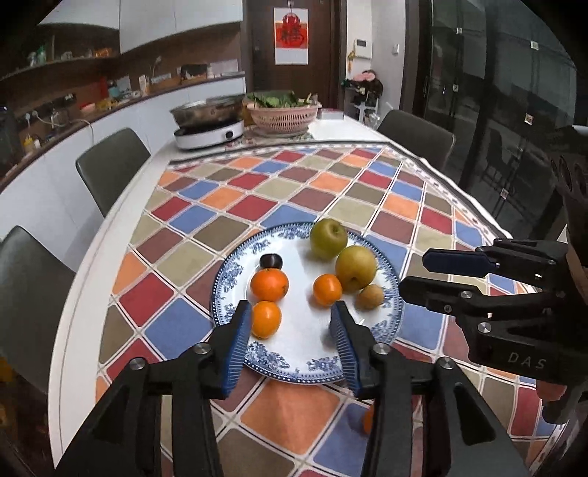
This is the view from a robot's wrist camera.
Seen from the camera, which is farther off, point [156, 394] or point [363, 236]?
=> Point [363, 236]
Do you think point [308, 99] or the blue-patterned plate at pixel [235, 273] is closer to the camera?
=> The blue-patterned plate at pixel [235, 273]
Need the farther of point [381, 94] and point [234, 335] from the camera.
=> Point [381, 94]
